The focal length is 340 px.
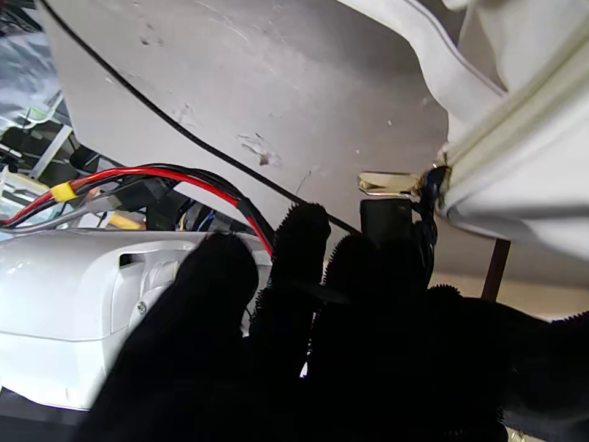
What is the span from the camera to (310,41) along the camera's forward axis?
244 millimetres

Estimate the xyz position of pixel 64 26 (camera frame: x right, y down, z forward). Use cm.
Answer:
(-21.0, -17.8, 33.2)

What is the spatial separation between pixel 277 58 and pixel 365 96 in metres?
0.076

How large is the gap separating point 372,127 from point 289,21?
114 millimetres

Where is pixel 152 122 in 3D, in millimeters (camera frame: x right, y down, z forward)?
(-178, -124, 446)

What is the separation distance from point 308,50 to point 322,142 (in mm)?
119

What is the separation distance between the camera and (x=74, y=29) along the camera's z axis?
331 mm

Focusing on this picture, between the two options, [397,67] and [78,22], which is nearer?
[397,67]

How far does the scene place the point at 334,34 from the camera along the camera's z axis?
0.751 feet

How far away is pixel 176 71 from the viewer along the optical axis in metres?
0.339

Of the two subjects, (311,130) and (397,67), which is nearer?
(397,67)

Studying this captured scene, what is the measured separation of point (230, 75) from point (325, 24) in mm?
120

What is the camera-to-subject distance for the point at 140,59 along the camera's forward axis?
0.343 m

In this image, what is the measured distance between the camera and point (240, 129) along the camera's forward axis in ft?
1.305

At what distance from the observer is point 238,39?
0.896 feet

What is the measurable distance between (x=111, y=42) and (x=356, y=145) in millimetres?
249

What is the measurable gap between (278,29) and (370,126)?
111 mm

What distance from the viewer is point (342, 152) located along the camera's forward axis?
0.364 meters

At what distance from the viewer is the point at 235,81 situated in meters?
0.322

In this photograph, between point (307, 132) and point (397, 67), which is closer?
point (397, 67)

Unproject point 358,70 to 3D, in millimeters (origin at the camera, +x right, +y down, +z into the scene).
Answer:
(48, -111, 249)
